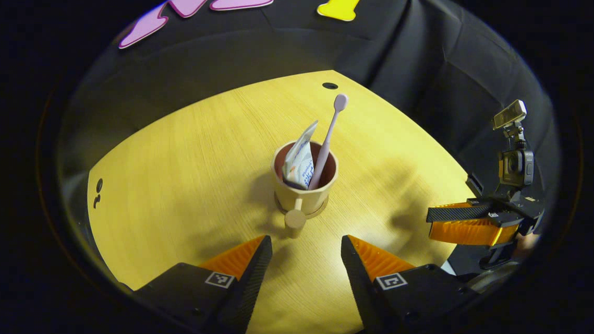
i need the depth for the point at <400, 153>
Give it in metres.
0.340 meters

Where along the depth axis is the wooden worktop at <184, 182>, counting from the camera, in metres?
0.270 meters

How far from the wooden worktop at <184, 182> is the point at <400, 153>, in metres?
0.473 meters

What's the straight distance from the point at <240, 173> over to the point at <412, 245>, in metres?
0.355 meters

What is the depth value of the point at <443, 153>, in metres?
0.353 meters

